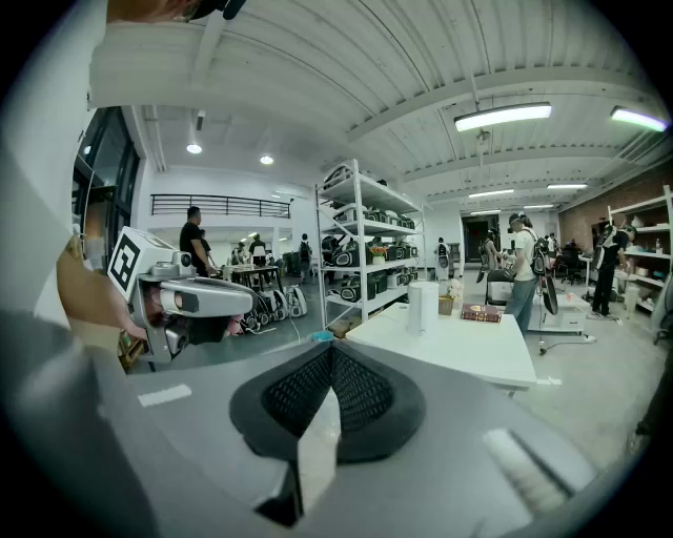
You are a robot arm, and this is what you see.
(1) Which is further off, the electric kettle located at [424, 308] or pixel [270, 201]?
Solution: pixel [270, 201]
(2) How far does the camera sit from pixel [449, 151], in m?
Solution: about 2.216 metres
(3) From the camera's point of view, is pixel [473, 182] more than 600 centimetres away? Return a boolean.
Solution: false
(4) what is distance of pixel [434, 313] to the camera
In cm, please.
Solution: about 63.9 centimetres
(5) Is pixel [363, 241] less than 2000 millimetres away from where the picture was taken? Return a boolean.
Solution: true
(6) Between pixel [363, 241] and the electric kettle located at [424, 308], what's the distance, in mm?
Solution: about 852 millimetres
